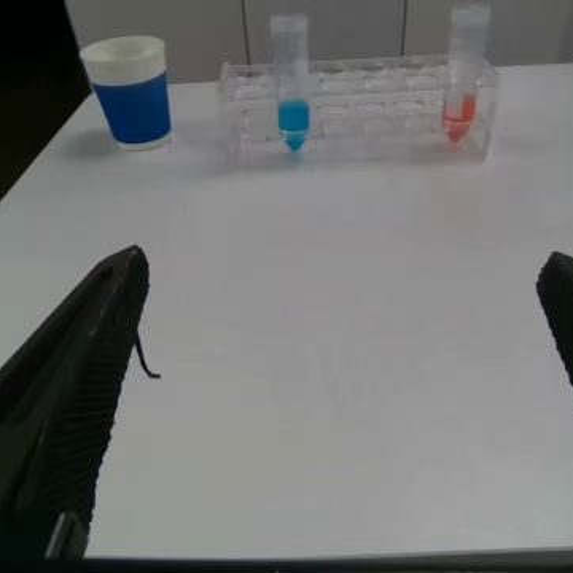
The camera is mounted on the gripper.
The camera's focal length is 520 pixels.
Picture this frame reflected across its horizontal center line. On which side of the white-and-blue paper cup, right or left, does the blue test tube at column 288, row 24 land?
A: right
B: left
A: right
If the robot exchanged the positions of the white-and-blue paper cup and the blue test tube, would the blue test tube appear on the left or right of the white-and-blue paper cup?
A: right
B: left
B: left
